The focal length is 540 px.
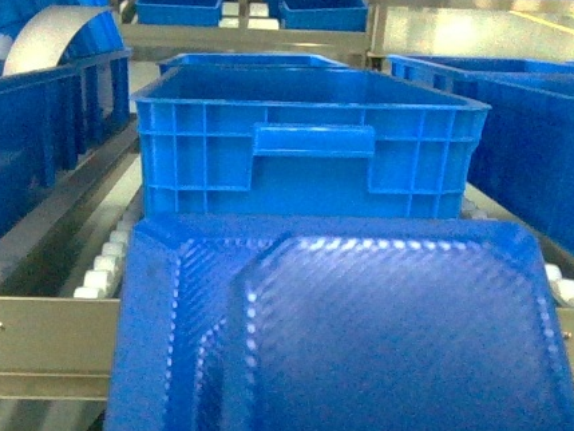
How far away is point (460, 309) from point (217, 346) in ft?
0.115

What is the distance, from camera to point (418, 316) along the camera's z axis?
0.077m

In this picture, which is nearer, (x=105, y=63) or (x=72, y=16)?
(x=72, y=16)

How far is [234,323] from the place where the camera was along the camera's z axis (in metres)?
0.075

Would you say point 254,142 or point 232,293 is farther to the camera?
point 254,142

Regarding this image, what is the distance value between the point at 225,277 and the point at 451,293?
3.3 cm

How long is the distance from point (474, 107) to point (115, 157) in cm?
58.6

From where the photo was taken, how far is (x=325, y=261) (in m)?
0.080

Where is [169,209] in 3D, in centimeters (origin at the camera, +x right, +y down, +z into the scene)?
(-10.7, -0.5, 48.9)

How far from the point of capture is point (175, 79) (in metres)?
0.730

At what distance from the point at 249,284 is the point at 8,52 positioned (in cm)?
91.9

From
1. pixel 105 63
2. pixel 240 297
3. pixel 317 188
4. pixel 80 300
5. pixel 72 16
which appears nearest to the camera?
pixel 240 297

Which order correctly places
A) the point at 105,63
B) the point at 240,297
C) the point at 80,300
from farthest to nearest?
the point at 105,63 > the point at 80,300 > the point at 240,297

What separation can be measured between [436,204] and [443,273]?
44.1cm

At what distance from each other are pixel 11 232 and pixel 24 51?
35.4 centimetres

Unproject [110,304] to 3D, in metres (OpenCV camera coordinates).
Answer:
(-0.140, 0.071, 0.417)

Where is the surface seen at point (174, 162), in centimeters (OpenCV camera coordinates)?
(-9.8, -4.5, 46.8)

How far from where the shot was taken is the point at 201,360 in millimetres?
73

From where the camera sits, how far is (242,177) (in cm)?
48.2

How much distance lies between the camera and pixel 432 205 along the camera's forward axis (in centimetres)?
50.9

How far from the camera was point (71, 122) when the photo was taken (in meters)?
0.787

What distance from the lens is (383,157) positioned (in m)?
0.489

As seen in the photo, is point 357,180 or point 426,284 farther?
point 357,180
